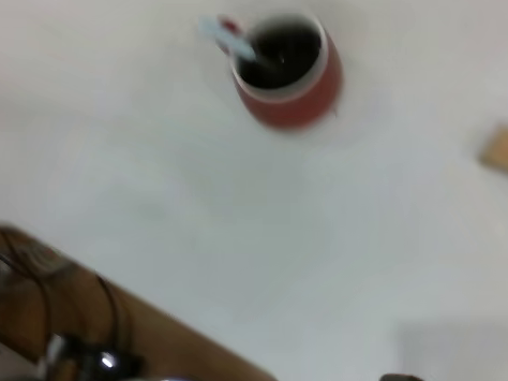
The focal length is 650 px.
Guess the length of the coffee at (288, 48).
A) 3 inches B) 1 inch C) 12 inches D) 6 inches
A

